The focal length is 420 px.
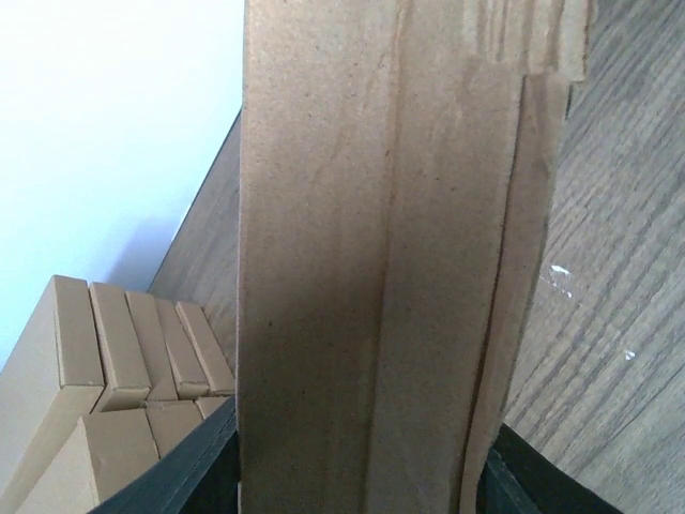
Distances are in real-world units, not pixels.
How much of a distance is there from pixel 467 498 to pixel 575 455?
0.721 ft

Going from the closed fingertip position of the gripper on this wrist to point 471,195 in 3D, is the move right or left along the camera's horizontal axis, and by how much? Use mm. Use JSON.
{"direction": "right", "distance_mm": 19}

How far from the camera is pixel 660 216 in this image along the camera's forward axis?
24.5cm

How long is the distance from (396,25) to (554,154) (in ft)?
0.101

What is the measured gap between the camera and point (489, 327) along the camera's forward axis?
7.0cm

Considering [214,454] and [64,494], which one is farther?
[64,494]

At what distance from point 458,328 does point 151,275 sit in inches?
25.41

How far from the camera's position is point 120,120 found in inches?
19.66

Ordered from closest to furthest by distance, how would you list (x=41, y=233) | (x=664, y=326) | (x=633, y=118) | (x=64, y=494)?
(x=664, y=326) < (x=633, y=118) < (x=64, y=494) < (x=41, y=233)

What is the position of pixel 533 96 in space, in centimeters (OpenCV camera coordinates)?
(2.8, -2.4, 6.2)

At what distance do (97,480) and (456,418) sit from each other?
31.2 centimetres

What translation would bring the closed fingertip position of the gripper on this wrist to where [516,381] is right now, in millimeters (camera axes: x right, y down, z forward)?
(112, 46, 182)

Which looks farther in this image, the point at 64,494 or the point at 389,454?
the point at 64,494

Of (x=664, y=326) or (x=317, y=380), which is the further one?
(x=664, y=326)

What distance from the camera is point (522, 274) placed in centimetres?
6.7

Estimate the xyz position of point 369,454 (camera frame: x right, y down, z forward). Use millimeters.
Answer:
(4, 36, 78)

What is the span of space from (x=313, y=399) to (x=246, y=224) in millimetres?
34

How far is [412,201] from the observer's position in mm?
66

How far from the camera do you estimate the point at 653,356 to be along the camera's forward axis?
23.5 centimetres

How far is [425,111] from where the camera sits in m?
0.063

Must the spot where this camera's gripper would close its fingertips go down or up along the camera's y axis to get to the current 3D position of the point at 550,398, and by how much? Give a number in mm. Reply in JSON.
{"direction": "down", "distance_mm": 52}

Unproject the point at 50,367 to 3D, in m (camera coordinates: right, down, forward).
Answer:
(-0.247, 0.089, 0.346)

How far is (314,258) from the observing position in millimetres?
69

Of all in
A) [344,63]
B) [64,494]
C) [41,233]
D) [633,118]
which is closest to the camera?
[344,63]

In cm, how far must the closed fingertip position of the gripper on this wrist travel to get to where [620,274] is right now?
23.0

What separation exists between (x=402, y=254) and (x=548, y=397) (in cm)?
24.5

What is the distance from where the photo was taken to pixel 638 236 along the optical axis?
25.0cm
